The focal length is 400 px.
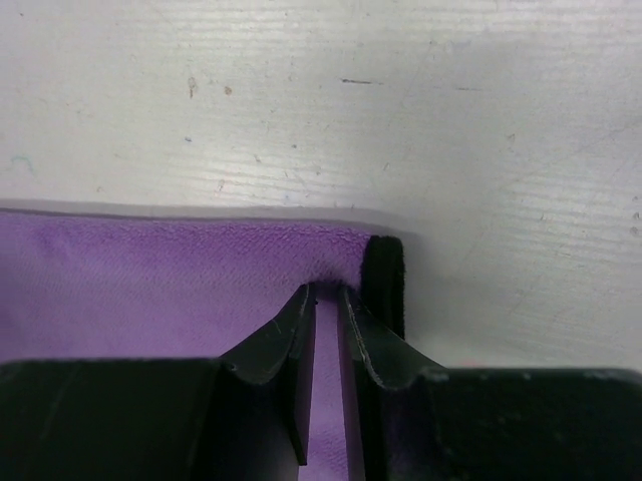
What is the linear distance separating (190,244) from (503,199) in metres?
0.124

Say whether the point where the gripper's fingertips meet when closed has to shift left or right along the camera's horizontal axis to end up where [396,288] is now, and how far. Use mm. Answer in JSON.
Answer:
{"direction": "right", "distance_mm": 26}

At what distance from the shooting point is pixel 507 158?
4.84 inches

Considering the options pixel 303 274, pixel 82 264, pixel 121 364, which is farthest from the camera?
pixel 82 264

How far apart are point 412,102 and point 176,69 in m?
0.088

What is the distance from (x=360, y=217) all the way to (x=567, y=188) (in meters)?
0.067

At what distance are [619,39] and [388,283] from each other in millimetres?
97

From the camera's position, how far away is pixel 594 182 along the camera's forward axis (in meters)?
0.118

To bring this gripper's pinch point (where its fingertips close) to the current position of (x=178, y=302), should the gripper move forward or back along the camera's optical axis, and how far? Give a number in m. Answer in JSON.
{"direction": "forward", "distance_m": 0.034}

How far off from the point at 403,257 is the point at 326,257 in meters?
0.030

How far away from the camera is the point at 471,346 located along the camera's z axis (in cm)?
15.3

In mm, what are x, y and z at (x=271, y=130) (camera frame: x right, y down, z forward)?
(-21, -42, 143)

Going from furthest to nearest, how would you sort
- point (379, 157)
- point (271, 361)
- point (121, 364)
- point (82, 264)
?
point (82, 264), point (379, 157), point (271, 361), point (121, 364)

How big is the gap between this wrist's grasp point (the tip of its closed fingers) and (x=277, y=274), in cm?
2.6

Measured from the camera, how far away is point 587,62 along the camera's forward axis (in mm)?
107

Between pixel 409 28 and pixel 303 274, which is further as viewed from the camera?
pixel 303 274

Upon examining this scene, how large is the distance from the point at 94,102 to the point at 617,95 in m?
0.186

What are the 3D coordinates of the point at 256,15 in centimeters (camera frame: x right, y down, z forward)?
(-2.4, -7.6, 12.9)

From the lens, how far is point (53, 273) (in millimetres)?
204

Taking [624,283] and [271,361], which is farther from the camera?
[624,283]

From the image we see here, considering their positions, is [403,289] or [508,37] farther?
[403,289]

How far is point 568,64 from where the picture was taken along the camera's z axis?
0.109m

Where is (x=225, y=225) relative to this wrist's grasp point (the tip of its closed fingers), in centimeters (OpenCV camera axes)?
(-4.1, -2.6, 1.3)

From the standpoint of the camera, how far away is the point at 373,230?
14.6 centimetres

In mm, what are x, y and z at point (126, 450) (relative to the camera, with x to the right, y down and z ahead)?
(-15, 16, 30)

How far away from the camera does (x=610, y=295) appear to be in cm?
12.9

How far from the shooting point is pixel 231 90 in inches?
5.58
